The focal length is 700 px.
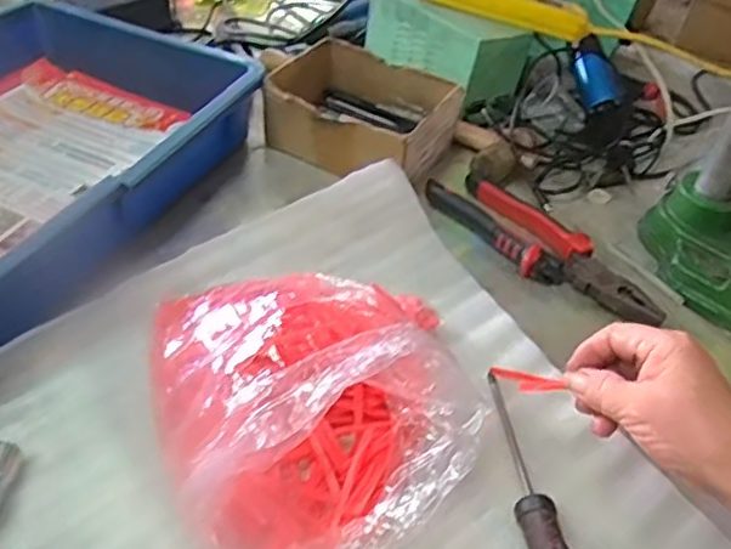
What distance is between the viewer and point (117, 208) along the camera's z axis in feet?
1.74

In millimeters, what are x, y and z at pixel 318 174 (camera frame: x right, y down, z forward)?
(-45, -96, 670)

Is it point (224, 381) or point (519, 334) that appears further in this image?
point (519, 334)

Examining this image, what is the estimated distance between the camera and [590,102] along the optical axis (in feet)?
2.55

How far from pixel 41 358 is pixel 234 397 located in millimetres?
194

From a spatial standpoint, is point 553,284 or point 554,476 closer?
point 554,476

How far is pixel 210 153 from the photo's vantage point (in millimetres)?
638

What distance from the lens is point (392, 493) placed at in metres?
0.40

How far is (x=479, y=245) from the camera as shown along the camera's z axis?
1.985 feet

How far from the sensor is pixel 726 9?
0.94 m

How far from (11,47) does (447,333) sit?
0.53 m

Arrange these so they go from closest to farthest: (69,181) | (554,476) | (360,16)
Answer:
(554,476)
(69,181)
(360,16)

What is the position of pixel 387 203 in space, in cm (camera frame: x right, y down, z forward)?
(1.9, -6.1, 59.7)

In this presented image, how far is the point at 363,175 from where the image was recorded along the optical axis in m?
0.59

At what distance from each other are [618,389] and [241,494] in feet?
0.70

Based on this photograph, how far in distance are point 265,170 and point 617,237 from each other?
33.9cm

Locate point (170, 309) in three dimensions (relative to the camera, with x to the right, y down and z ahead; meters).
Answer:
(-0.134, 0.024, 0.481)

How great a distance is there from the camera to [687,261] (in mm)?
591

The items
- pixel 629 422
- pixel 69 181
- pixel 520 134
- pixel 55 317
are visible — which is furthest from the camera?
pixel 520 134

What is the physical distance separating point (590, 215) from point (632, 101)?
0.23 meters

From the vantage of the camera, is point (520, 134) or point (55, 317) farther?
point (520, 134)

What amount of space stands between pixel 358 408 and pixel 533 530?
12.6 cm

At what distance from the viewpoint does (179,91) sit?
2.379 feet
